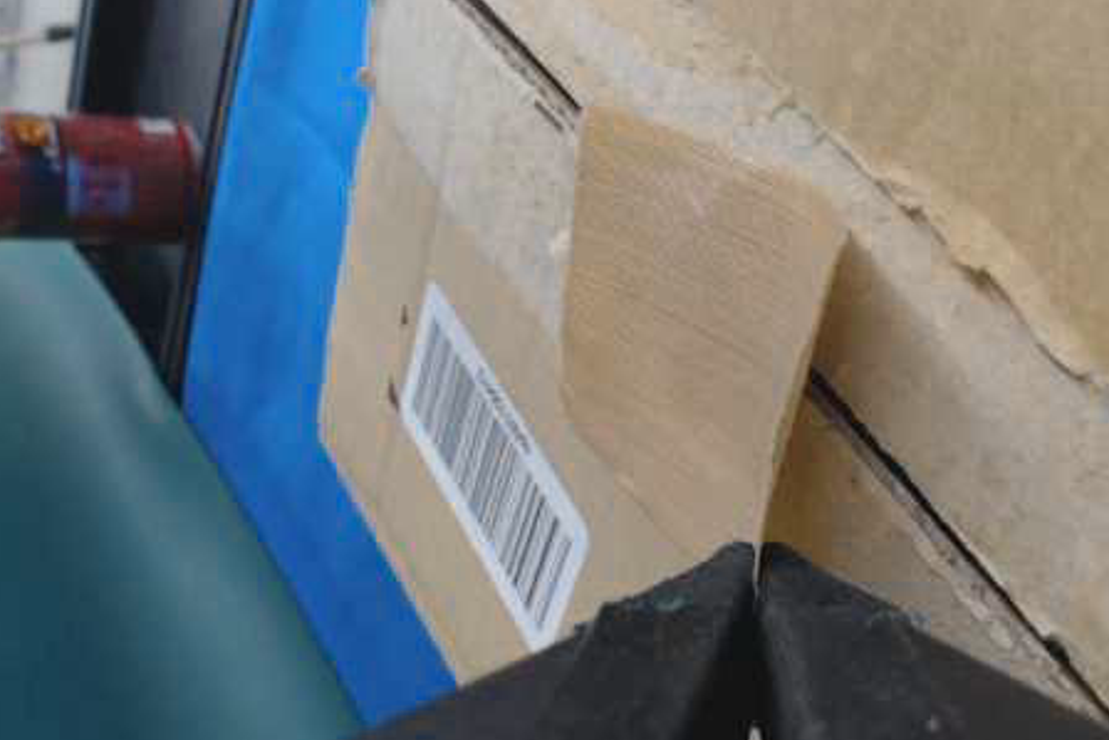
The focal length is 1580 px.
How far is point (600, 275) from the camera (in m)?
0.201
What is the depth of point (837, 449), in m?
0.185
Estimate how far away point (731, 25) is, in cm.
19.5
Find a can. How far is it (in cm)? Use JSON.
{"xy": [75, 176], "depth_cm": 66.1}
